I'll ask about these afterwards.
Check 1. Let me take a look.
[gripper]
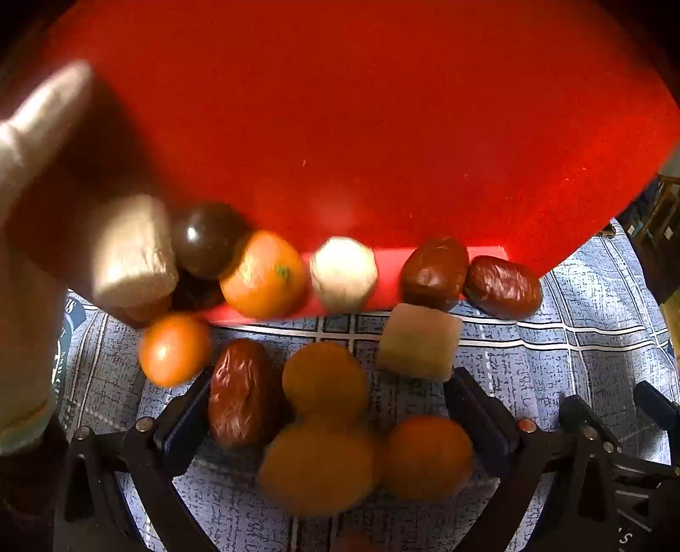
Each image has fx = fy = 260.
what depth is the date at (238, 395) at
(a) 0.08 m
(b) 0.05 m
a
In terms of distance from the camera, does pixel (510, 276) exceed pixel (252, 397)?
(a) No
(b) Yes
b
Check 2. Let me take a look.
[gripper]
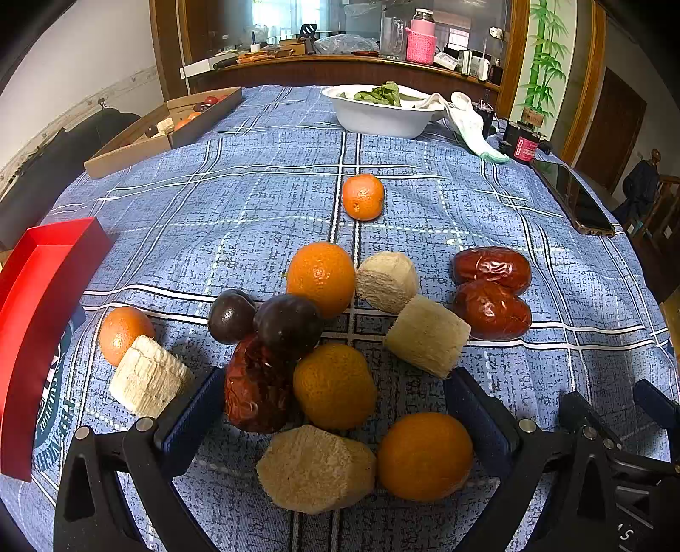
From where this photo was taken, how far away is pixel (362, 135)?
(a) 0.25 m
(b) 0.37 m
a
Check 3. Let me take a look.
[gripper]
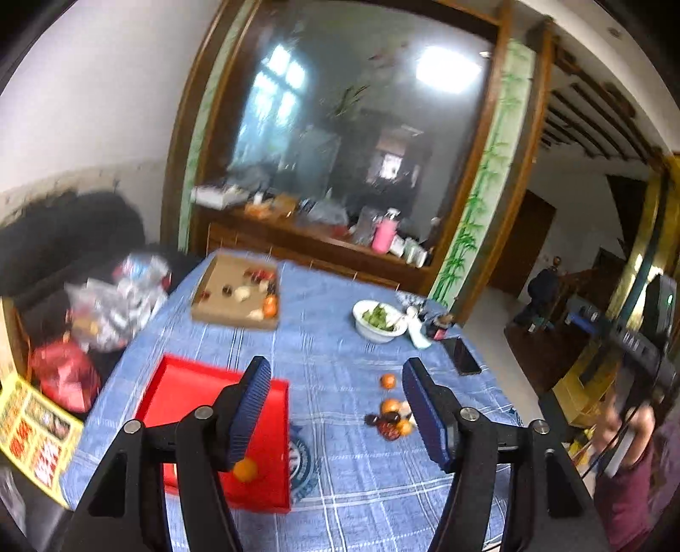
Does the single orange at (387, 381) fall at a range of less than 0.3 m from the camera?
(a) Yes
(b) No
b
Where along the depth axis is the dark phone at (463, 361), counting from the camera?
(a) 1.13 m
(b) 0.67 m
b
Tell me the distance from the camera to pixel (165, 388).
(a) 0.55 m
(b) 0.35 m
b
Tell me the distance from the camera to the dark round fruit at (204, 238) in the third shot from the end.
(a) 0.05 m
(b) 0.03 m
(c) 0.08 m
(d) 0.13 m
c
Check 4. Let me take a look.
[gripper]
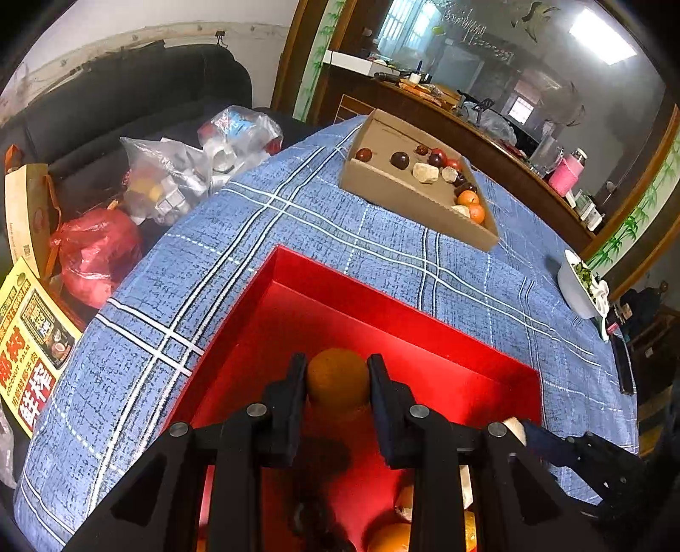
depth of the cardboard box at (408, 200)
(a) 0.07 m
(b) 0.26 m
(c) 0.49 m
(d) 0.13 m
b
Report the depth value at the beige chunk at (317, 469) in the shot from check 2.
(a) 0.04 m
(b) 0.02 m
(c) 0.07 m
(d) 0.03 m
c
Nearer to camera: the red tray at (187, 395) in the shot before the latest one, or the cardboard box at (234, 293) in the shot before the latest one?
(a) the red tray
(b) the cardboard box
a
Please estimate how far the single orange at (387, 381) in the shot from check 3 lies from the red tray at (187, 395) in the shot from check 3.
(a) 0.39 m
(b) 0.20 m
a
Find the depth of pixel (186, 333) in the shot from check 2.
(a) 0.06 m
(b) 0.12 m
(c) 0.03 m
b
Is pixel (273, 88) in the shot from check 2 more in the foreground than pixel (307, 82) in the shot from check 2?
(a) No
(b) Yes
b
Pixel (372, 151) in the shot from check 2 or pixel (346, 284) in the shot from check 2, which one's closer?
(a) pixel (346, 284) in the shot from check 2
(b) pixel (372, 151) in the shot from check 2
a
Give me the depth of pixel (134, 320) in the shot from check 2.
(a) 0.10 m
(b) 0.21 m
a
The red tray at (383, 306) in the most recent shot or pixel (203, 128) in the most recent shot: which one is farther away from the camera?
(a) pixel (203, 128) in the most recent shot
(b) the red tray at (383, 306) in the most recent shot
a
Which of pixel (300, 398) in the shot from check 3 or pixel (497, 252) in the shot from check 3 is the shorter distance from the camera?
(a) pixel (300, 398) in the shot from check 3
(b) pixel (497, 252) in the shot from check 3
a
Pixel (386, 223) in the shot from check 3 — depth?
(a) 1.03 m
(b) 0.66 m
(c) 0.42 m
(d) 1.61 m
a
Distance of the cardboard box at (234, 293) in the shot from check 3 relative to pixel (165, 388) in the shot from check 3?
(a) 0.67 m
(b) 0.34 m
b
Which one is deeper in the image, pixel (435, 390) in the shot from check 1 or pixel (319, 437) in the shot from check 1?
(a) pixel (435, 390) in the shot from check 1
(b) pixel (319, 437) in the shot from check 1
a
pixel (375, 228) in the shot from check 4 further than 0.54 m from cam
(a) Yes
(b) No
b
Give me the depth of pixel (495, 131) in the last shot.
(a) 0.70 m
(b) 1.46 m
a
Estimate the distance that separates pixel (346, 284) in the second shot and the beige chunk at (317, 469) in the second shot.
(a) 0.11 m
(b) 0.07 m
b
